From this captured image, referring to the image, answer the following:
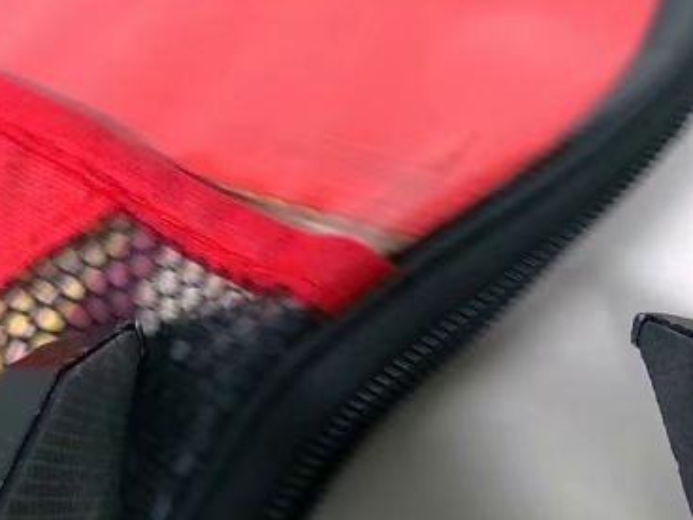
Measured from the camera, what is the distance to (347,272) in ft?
0.309

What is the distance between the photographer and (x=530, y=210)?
4.22 inches

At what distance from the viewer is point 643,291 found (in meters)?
0.112

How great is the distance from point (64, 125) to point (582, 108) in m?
0.080

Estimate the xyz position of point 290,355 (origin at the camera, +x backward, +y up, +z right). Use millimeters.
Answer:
(-92, -12, -7)

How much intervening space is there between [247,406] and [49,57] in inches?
2.98

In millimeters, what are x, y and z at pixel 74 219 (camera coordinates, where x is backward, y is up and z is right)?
(-109, 6, -40)

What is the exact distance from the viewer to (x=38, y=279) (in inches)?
4.09

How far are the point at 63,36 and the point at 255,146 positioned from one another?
0.156 ft

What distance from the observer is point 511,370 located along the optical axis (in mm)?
109

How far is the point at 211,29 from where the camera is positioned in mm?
122

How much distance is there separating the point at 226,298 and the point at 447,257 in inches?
1.21

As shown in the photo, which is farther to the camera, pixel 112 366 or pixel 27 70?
pixel 27 70

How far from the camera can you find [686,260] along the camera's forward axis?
0.113 m

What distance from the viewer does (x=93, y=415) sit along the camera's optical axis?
0.262 feet

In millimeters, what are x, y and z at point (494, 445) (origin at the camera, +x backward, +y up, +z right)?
(-106, -27, 21)

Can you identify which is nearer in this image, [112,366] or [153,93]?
[112,366]

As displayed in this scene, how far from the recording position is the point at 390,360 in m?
0.098

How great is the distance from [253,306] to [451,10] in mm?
56

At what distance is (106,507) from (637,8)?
0.347 ft
